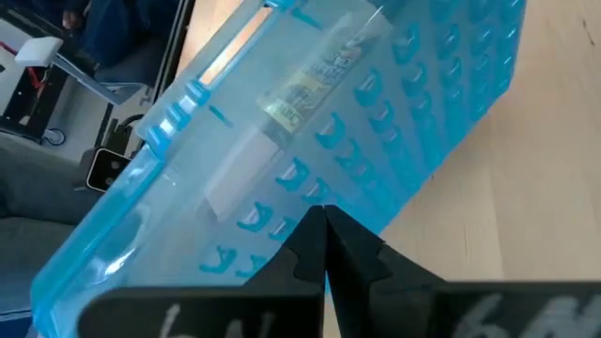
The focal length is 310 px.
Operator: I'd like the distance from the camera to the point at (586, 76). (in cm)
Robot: Looks like 19.1 centimetres.
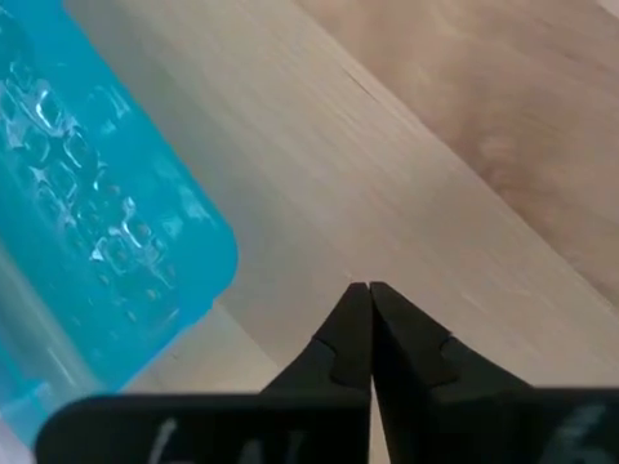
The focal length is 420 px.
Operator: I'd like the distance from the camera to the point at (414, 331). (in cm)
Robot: Looks like 7.6 centimetres.
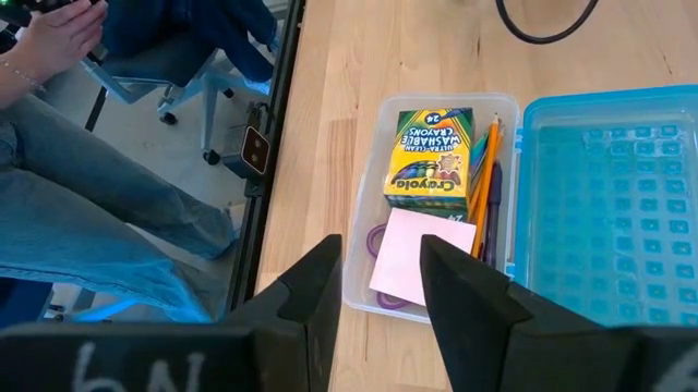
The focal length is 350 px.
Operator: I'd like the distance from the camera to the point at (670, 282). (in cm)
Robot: Looks like 25.6 centimetres.
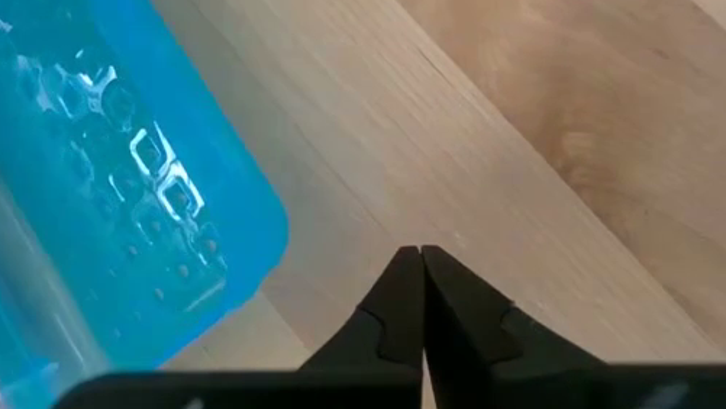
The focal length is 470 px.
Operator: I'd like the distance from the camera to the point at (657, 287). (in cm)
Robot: Looks like 11.4 centimetres.
